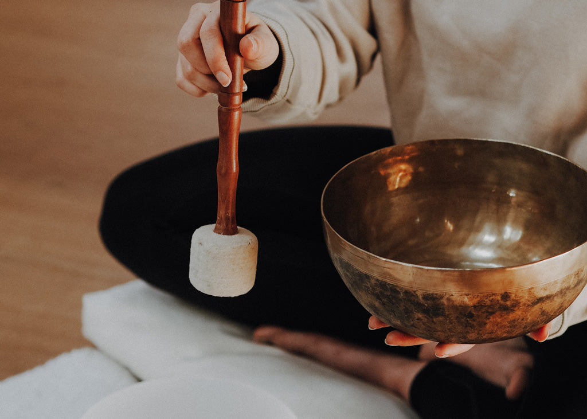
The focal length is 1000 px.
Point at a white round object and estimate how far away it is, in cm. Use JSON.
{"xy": [223, 262], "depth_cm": 85.7}
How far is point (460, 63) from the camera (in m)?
1.15
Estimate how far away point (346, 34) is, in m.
1.20
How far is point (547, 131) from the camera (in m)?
1.09
